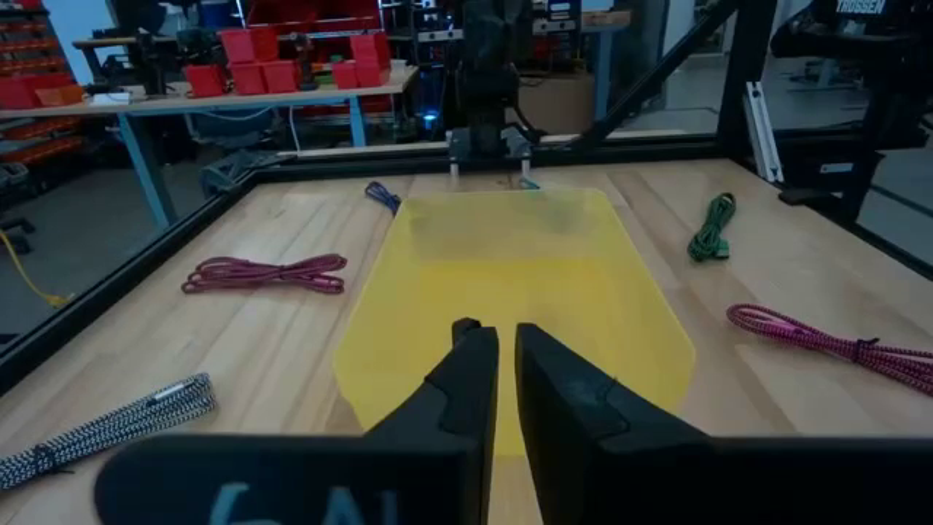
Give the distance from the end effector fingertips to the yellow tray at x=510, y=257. 0.361 metres from the fingertips.
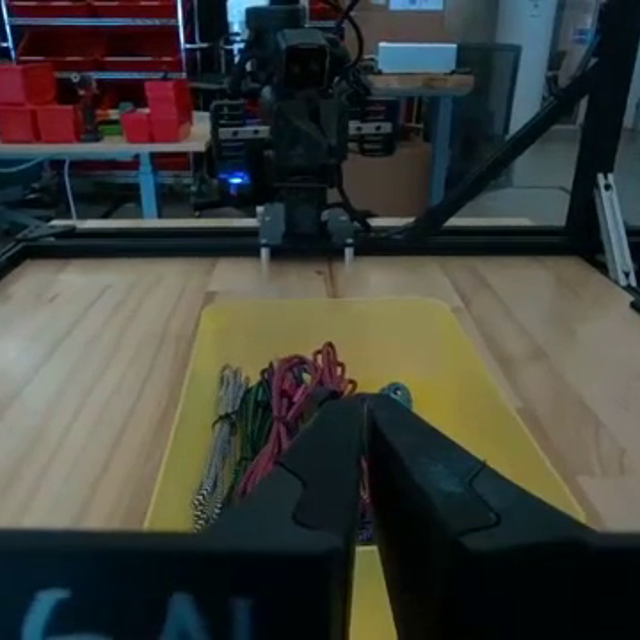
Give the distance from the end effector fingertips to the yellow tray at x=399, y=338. 0.355 metres from the fingertips.
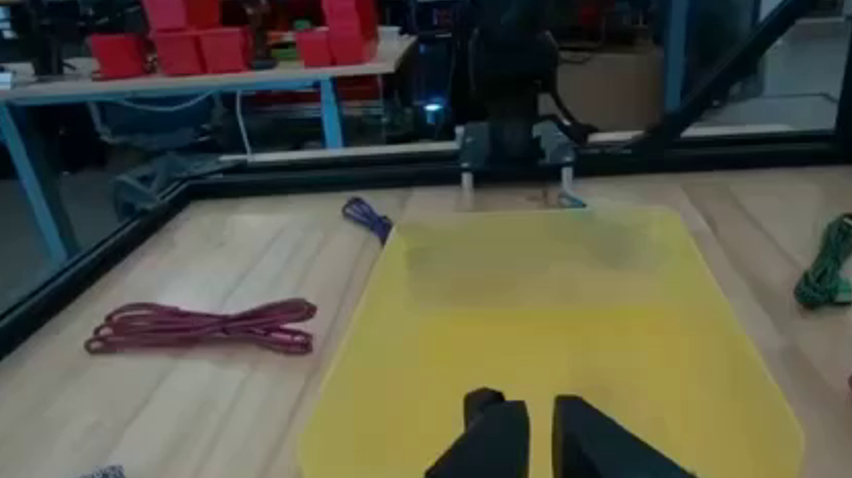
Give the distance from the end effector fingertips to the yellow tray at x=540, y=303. 0.363 metres from the fingertips.
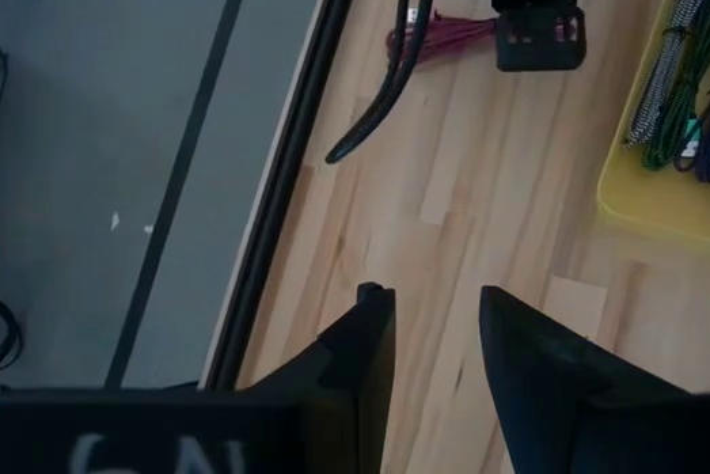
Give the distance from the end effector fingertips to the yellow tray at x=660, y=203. 0.290 metres from the fingertips.
